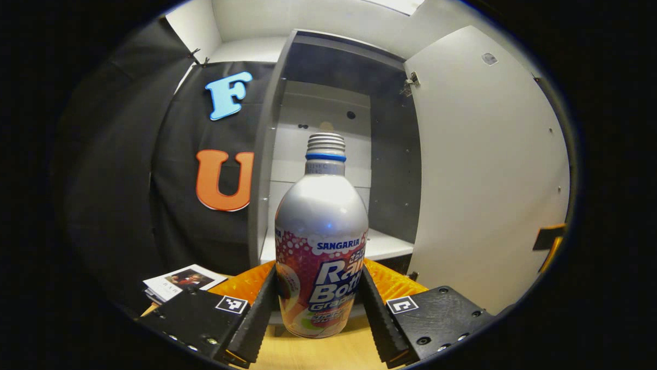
How long would a straight line from the spot at (x=302, y=291) to the spot at (x=443, y=204) be? Measure in m.
Approx. 0.319 meters
From the camera's point of view, which is nearer: the spot at (x=373, y=185) or the spot at (x=302, y=291)?
The spot at (x=302, y=291)
Determine whether the spot at (x=280, y=243) or the spot at (x=443, y=204) is closer to the camera.
The spot at (x=280, y=243)
Relative to the camera, is the spot at (x=418, y=138) nearer than the spot at (x=263, y=90)? (Y/N)
Y
